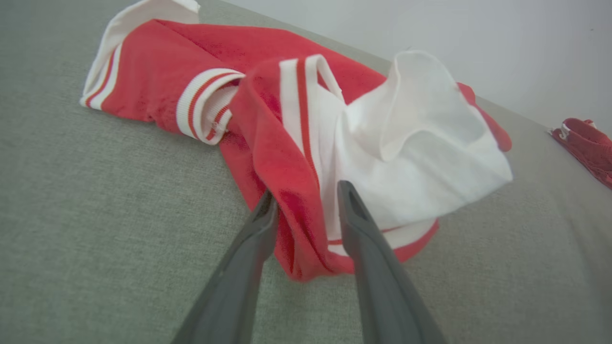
If I drew a straight line from point [80, 90] to point [398, 48], how long would it be in cm? Answer in JSON.
=> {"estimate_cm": 60.8}
Give me the range from the camera to point [228, 234]. I need it in cm. Answer in JSON.
=> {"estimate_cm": 13.4}
For this image, determine the depth of point [398, 48]. I need it in cm. Answer in JSON.
=> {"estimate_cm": 55.4}
Is point [197, 157] less than 20 cm out from the lens? Answer in JSON.
=> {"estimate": true}
Guess how far point [489, 265] is from the lens. I need it in cm. Answer in JSON.
=> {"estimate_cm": 17.6}
Distance from point [228, 234] to point [93, 297] in cm? Answer in JSON.
=> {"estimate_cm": 6.7}
Between point [197, 157] and point [489, 265], how far is it in cm? Answer in JSON.
=> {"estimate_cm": 23.0}
Which sits closer to the camera, point [99, 270] or point [80, 90], in this frame? Answer in JSON.
=> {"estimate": "point [99, 270]"}
